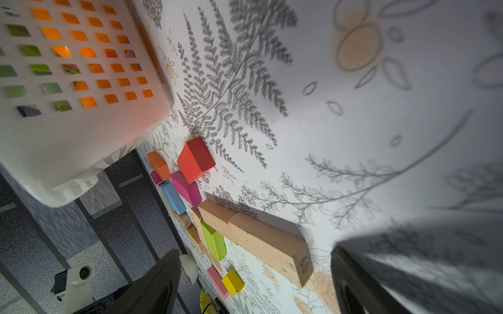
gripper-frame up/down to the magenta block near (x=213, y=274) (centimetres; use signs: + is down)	28.6
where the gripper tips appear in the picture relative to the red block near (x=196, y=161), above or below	below
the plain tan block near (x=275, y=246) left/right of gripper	right
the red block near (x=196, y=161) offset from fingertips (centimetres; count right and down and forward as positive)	[-5.3, -1.5, 7.7]
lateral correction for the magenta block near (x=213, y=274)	left
